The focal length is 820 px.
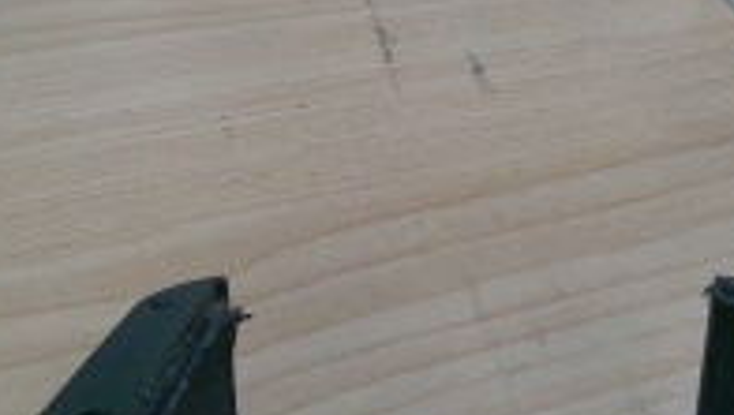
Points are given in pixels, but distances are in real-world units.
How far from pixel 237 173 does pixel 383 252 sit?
47 millimetres

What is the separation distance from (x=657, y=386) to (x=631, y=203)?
0.167 feet

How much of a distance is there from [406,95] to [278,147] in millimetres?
39

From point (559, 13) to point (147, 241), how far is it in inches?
5.51

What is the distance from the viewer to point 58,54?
250 mm

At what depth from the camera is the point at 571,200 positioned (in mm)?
197

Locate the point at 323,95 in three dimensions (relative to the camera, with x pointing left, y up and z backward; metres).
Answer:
(0.012, 0.030, -0.229)

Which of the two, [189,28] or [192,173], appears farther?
[189,28]

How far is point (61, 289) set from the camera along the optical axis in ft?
0.614

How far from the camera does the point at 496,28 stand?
0.246m

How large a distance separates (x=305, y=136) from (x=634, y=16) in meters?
0.107

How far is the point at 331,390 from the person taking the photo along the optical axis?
164 millimetres

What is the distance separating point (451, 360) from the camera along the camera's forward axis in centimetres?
16.7

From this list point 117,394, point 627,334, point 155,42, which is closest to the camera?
point 117,394

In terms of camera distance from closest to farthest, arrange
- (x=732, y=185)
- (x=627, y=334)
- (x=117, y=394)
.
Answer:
(x=117, y=394) → (x=627, y=334) → (x=732, y=185)

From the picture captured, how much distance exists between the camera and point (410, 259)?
18.7 cm

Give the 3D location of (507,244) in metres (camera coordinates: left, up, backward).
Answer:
(-0.033, -0.009, -0.188)

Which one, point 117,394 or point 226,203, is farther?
point 226,203

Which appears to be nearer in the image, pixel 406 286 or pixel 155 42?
pixel 406 286

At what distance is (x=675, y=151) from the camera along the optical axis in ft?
0.677

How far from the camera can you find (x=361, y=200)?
7.92 inches

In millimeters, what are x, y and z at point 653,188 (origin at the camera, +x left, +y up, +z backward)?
(-70, 4, -198)

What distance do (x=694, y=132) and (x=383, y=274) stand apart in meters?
0.092
